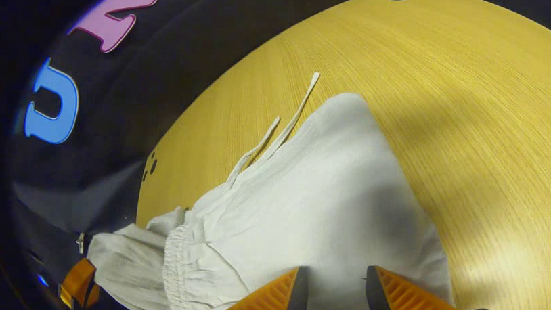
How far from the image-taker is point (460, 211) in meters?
0.098

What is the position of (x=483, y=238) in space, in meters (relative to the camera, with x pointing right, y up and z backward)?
(0.126, -0.057, -0.078)

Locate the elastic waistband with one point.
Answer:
[177, 255]

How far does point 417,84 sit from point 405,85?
0.013 m

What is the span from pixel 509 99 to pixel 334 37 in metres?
0.282

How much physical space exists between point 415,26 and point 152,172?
2.629 feet

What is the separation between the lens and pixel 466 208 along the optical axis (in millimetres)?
96

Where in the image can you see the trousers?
(319, 201)

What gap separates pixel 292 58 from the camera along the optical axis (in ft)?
1.139

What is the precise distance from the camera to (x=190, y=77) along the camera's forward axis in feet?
1.739

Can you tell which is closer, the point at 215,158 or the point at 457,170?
the point at 457,170

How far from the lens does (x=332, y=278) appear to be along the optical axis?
127 millimetres

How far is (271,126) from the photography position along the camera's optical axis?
271mm

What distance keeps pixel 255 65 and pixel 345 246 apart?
434mm

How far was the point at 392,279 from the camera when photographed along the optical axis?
0.095 m

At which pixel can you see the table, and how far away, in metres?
(508, 133), 0.090 metres

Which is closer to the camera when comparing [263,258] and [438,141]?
[438,141]

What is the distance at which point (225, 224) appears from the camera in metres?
0.238

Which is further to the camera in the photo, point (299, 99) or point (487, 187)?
point (299, 99)

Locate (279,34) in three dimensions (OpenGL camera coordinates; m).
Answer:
(-0.013, 0.350, -0.479)
